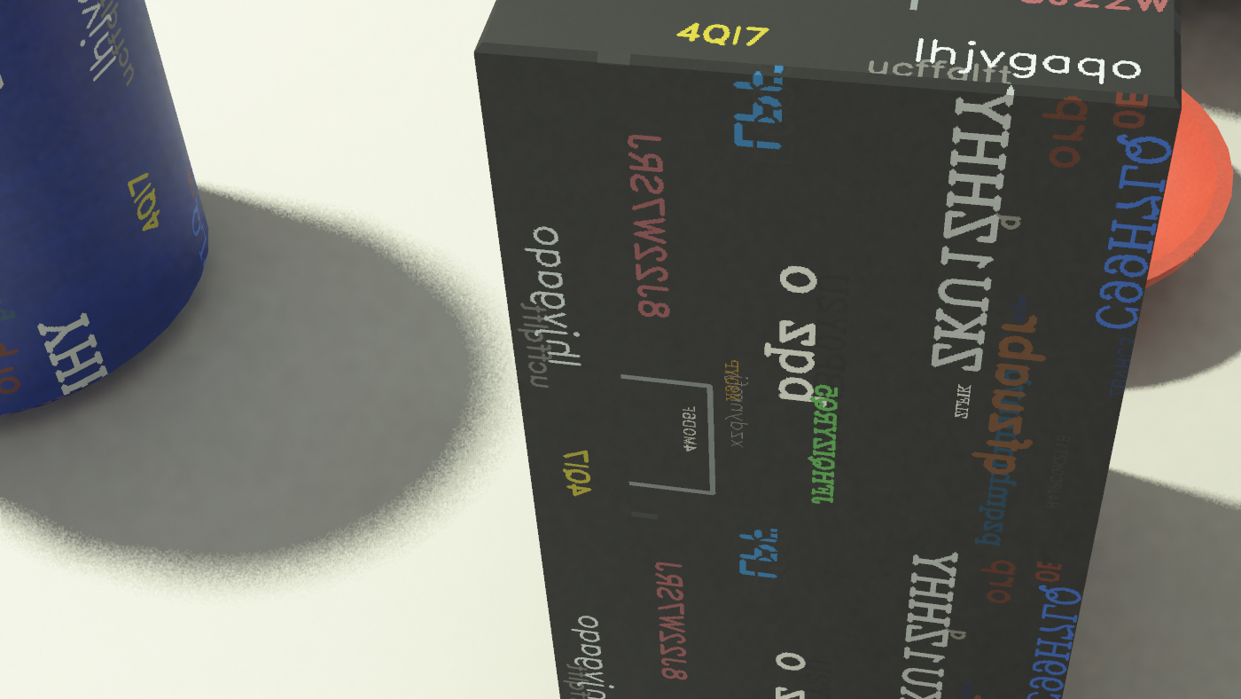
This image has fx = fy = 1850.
the surface at (445, 280) z distance from camera	0.36 m.
the surface at (771, 239) depth value	0.21 m.
the surface at (323, 150) range from camera	0.39 m.
measured depth of the surface at (620, 428)	0.23 m.
distance camera to the surface at (715, 287)	0.21 m.
